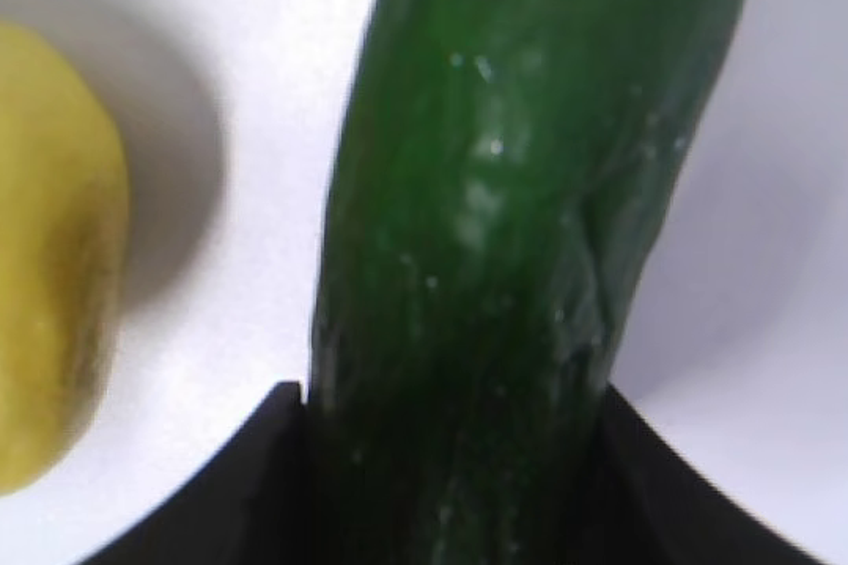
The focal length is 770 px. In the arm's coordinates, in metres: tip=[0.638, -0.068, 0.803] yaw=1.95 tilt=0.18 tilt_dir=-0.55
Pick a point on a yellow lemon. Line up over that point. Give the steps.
Yellow lemon: pixel (33, 183)
Spot straight below the gripper: (436, 430)
Error right in the image ~ -0.044 m
Error up in the image ~ 0.046 m
Image right, in the arm's axes = (cos(yaw), sin(yaw)) = (cos(1.95), sin(1.95)) = (-0.370, 0.929)
Image up, in the arm's axes = (-sin(yaw), cos(yaw)) = (-0.929, -0.370)
Move = error right * image right + error up * image up = -0.044 * (-0.370, 0.929) + 0.046 * (-0.929, -0.370) = (-0.026, -0.058) m
Goal = tip + move = (0.638, -0.068) + (-0.026, -0.058) = (0.612, -0.126) m
Distance to move = sqrt((-0.026)**2 + (-0.058)**2) = 0.064 m
Already lined up (within 0.02 m)? 0.064 >= 0.02, so no
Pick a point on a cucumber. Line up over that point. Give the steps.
Cucumber: pixel (543, 57)
Spot straight below the gripper: (436, 430)
Error right in the image ~ 0.013 m
Error up in the image ~ 0.064 m
Image right, in the arm's axes = (cos(yaw), sin(yaw)) = (cos(1.95), sin(1.95)) = (-0.370, 0.929)
Image up, in the arm's axes = (-sin(yaw), cos(yaw)) = (-0.929, -0.370)
Move = error right * image right + error up * image up = 0.013 * (-0.370, 0.929) + 0.064 * (-0.929, -0.370) = (-0.064, -0.012) m
Goal = tip + move = (0.638, -0.068) + (-0.064, -0.012) = (0.574, -0.080) m
Distance to move = sqrt((-0.064)**2 + (-0.012)**2) = 0.065 m
Already lined up (within 0.02 m)? 0.065 >= 0.02, so no
